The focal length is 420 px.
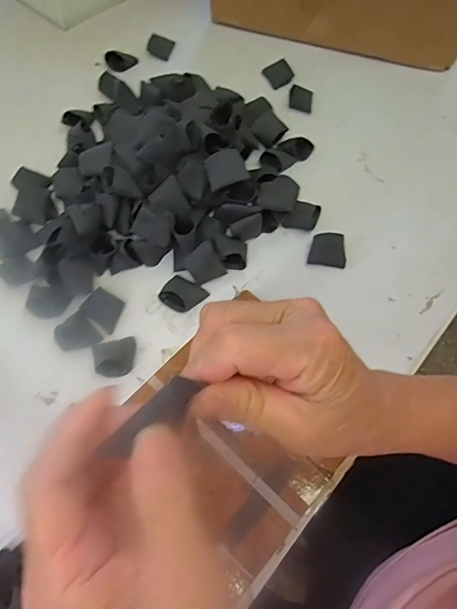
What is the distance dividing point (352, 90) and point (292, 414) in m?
0.55

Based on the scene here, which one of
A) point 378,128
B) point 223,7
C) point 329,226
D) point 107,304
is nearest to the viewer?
point 107,304

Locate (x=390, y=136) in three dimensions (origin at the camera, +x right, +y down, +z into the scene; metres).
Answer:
(0.218, -0.226, 0.568)

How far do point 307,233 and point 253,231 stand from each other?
0.229 ft

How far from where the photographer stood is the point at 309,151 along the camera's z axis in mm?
538

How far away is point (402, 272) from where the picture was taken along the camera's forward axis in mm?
474

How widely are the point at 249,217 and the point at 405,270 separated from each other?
18.6 centimetres

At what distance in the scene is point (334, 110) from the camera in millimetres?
577

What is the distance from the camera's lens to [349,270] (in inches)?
18.57

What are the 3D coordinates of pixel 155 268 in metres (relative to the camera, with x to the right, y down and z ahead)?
(-0.080, -0.040, 0.464)

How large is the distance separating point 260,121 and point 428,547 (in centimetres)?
49.4

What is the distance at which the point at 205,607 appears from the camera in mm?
142

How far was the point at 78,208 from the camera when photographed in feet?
1.40

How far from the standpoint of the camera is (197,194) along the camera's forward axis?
0.45 metres

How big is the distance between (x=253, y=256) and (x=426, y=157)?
0.952ft

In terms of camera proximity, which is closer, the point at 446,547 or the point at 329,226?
the point at 446,547

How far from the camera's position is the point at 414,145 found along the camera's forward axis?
1.863 ft

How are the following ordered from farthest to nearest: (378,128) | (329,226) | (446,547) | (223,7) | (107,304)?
(223,7)
(378,128)
(329,226)
(107,304)
(446,547)

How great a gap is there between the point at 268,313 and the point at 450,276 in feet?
1.20

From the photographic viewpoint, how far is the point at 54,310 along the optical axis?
43.6 cm

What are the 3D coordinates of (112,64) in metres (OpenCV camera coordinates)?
(-0.168, -0.348, 0.611)

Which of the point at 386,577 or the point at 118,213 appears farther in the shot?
the point at 118,213

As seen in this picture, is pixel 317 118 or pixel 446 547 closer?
pixel 446 547
